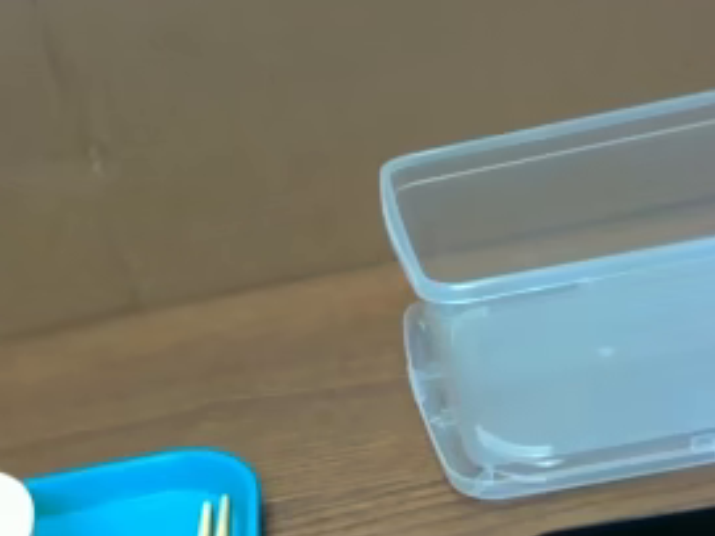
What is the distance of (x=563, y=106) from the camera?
610 mm

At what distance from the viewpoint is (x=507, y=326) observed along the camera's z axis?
1.157ft

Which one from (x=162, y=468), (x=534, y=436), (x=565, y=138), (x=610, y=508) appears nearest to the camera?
(x=610, y=508)

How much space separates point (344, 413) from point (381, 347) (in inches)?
2.86

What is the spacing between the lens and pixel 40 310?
0.638 metres

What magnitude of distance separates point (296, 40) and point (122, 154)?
144mm

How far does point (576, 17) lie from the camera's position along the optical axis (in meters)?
0.584

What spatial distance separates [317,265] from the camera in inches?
25.33

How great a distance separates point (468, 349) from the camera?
1.180ft

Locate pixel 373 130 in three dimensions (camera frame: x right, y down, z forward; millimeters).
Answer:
(10, -95, 604)

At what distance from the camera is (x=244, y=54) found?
0.575 metres

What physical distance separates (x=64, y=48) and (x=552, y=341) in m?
0.383

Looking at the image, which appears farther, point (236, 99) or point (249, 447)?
point (236, 99)

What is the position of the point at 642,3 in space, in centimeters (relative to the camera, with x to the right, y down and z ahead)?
(18.5, -17.2, 58.5)

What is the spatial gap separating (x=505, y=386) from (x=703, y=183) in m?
0.223

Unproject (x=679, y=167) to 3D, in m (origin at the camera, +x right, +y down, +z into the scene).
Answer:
(0.184, -0.057, 0.513)

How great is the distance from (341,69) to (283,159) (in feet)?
0.241

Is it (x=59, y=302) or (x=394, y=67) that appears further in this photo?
(x=59, y=302)

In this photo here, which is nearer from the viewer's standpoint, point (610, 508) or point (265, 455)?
point (610, 508)

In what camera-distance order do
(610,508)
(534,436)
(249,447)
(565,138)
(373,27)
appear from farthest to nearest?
(373,27) > (565,138) > (249,447) > (534,436) > (610,508)

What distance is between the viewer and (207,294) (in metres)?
0.645

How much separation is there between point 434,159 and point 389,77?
0.125 metres

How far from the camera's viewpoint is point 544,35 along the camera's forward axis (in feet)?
1.927
